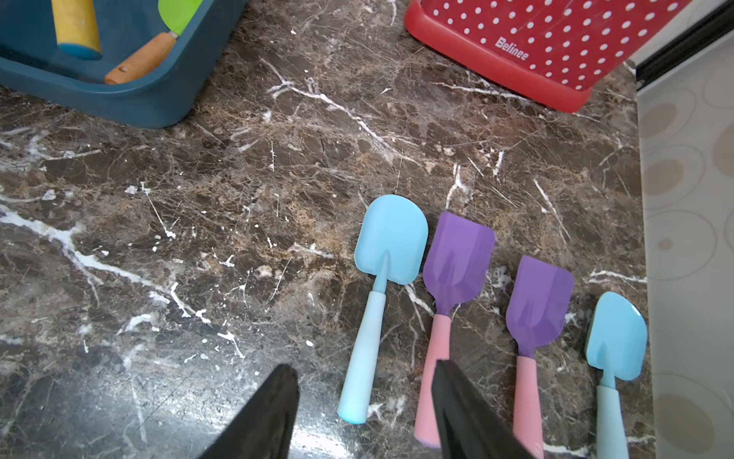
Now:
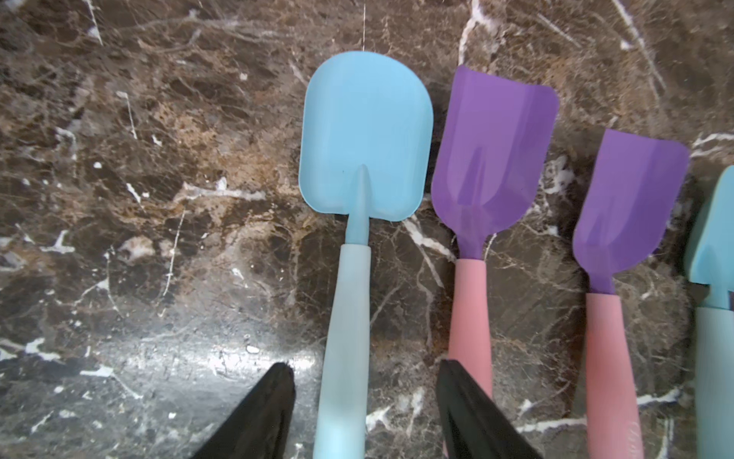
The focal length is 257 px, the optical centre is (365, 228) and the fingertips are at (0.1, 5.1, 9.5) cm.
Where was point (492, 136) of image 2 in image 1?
[459, 247]
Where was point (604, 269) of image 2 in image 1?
[528, 342]
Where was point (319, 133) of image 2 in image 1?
[369, 231]
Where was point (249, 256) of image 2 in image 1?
[318, 288]
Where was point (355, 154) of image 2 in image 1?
[384, 244]
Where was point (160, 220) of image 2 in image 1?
[278, 259]
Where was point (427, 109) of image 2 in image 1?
[425, 227]
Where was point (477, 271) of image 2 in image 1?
[445, 323]
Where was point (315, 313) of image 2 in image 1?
[347, 329]
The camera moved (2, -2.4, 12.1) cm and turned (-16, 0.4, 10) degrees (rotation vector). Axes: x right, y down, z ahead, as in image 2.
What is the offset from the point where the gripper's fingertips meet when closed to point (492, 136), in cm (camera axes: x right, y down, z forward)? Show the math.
Same point in image 1: (459, 247)
Lens distortion: small
Without the rotation = (459, 247) rotated by (16, -0.4, -10) degrees = (455, 158)
Parallax in x = 455 - 492 = -37 px
Pixels from centre = 455 - 365 = 90 px
Depth = (focal length · move right - pixels from centre · move ahead) / parallax = (257 · 2 - 90 · 12.1) / (-37) = (514 - 1089) / (-37) = -575 / (-37) = 15.5 cm
Right of the camera ≈ 7.7 cm
Down from the camera ≈ -5.2 cm
From the fingertips = (right, down, depth) - fingertips = (7.7, -5.2, 15.5) - (0.1, 5.1, 9.5) = (7.6, -10.3, 6.0) cm
If I closed now, would that point be between the fingertips? no
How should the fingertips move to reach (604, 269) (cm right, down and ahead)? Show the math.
Same point in image 1: (528, 342)
Lens distortion: small
Without the rotation = (528, 342) rotated by (16, -0.4, -10) degrees = (525, 237)
Parallax in x = 525 - 604 = -79 px
Pixels from centre = 525 - 365 = 160 px
Depth = (focal length · move right - pixels from centre · move ahead) / parallax = (257 · 2 - 160 · 12.1) / (-79) = (514 - 1936) / (-79) = -1422 / (-79) = 18.0 cm
Right of the camera ≈ 16.7 cm
Down from the camera ≈ 2.7 cm
From the fingertips = (right, down, depth) - fingertips = (16.7, 2.7, 18.0) - (0.1, 5.1, 9.5) = (16.6, -2.4, 8.5) cm
If I closed now, would that point be between the fingertips? no
